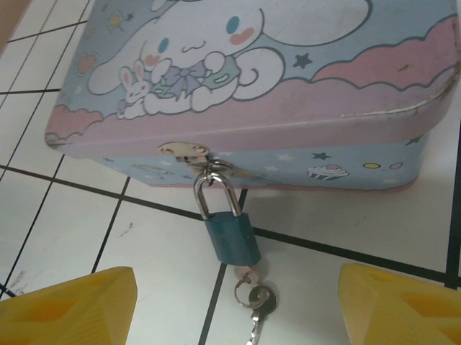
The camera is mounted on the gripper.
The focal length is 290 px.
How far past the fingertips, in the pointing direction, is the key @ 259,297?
Roughly 3.1 centimeters.
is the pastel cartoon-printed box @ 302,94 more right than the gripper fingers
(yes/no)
Yes
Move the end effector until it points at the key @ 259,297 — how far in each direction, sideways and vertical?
1.2 centimeters to the right and 4.5 centimeters down in the end effector's frame.
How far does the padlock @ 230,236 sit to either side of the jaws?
0.2 centimeters to the left, more or less.
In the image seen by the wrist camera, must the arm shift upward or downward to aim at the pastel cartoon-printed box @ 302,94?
I'd say up.
